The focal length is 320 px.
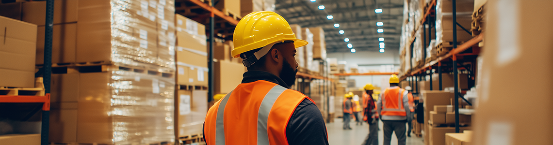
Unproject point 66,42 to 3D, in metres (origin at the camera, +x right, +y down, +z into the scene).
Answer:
(-2.23, -0.32, 3.45)

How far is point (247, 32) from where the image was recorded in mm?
1466

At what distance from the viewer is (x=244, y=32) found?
58.0 inches

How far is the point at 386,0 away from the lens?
51.2 feet

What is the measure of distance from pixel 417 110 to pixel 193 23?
5.52 metres

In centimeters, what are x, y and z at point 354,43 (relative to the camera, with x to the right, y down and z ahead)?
(655, -243, 2731)

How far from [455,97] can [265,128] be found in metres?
5.38

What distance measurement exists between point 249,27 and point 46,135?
2711mm

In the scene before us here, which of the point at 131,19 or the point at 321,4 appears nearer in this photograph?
the point at 131,19

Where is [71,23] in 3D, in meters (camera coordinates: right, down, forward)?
(-2.17, -0.52, 3.43)

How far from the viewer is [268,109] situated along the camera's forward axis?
1221 mm

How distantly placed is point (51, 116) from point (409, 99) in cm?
658

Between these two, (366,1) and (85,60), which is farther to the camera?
(366,1)

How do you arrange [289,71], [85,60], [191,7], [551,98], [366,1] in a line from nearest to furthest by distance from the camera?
[551,98] → [289,71] → [85,60] → [191,7] → [366,1]

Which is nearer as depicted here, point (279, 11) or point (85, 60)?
point (85, 60)

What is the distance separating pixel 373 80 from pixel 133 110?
2846 cm

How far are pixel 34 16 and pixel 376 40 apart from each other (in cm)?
2507

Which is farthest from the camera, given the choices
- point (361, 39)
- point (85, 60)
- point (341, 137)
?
point (361, 39)

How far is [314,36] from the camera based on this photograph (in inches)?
519

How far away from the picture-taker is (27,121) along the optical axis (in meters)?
3.17

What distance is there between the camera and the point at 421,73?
10070 millimetres

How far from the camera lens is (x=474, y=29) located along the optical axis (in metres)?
4.32

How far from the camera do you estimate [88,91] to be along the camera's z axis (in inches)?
130
